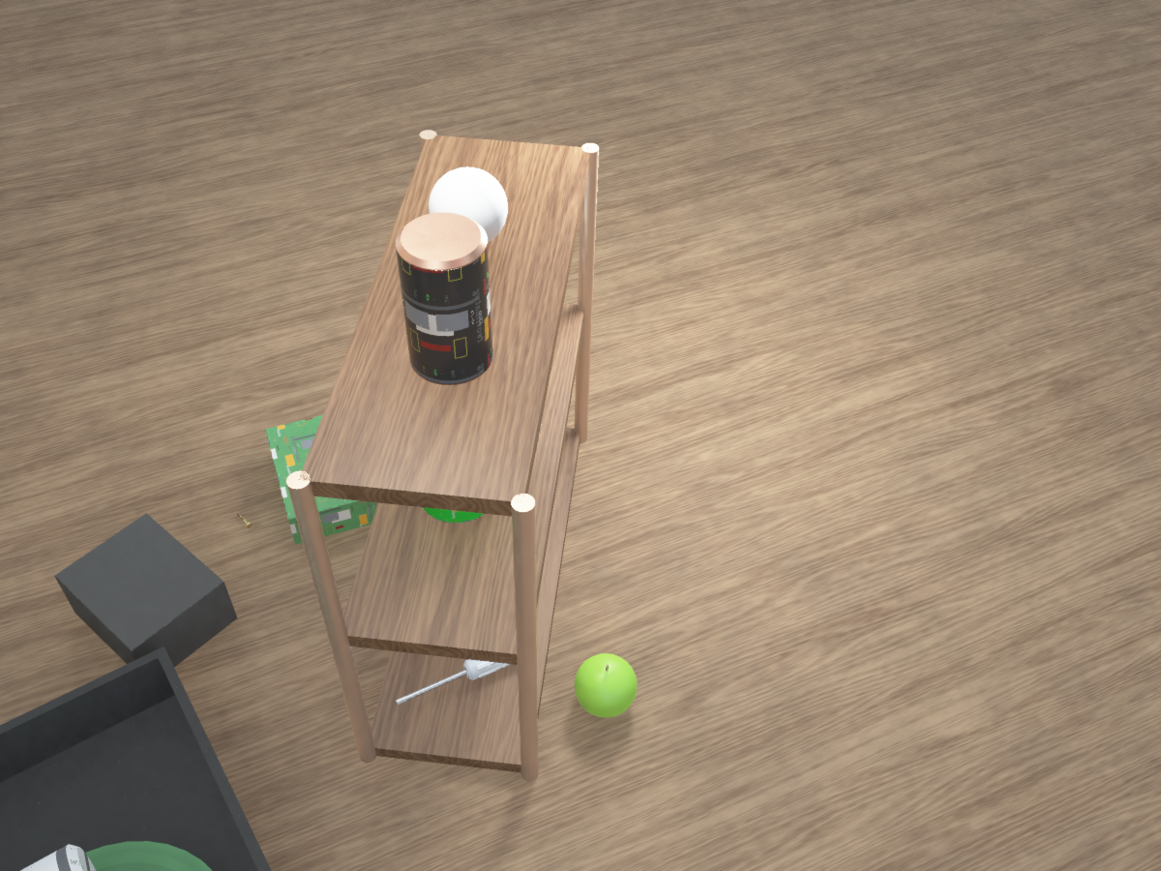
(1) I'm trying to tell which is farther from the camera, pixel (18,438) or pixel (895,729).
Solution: Pixel (18,438).
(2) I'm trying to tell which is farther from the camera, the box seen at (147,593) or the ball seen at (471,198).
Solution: The box.
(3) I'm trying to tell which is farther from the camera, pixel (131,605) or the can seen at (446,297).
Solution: Pixel (131,605).
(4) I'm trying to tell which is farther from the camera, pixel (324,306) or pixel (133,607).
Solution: Pixel (324,306).
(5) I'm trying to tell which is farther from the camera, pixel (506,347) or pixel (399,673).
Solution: Pixel (399,673).
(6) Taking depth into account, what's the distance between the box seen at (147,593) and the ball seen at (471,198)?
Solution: 555 mm.
